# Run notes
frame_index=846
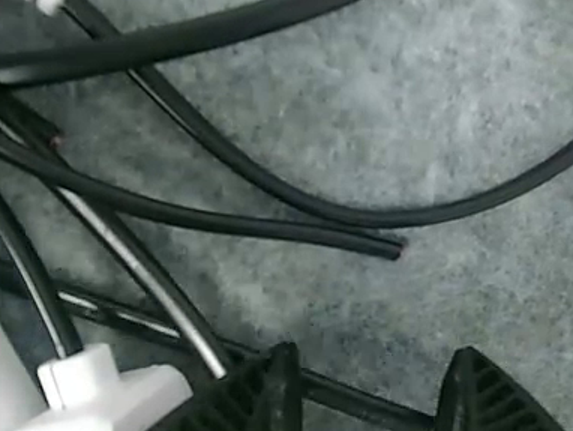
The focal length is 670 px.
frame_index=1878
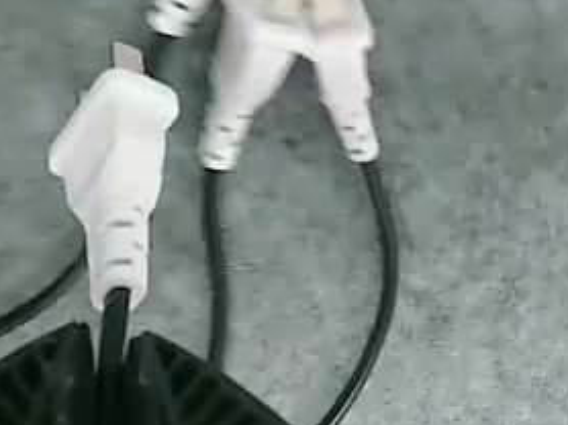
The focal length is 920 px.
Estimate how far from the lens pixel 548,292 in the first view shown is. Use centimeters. 13.1 cm
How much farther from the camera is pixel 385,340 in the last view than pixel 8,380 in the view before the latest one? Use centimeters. 15.5 cm
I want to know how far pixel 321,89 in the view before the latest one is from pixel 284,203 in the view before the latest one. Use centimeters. 2.2 cm
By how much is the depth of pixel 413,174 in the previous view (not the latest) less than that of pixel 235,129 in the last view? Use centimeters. 8.0 cm
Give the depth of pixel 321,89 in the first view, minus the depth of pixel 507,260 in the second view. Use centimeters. -14.0 cm
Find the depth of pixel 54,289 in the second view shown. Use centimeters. 22.0 cm
